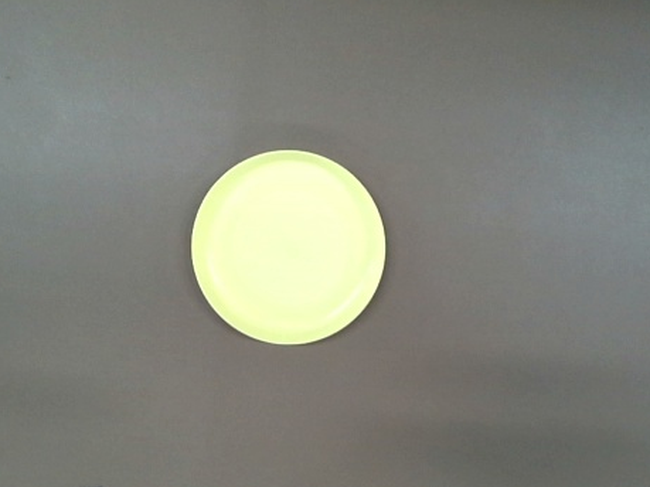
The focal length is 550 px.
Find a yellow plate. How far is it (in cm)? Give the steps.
Position in the image: (286, 237)
Edge pixels: (191, 247), (384, 247)
Size in the image = 384 - 191 = 193 px
Physical size: about 18.5 cm
Depth = focal length * physical size / size in the image = 550 * 18.5 / 193 = 52.7 cm
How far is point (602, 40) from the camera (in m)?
0.510
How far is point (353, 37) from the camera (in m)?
0.511
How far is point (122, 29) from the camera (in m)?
0.511
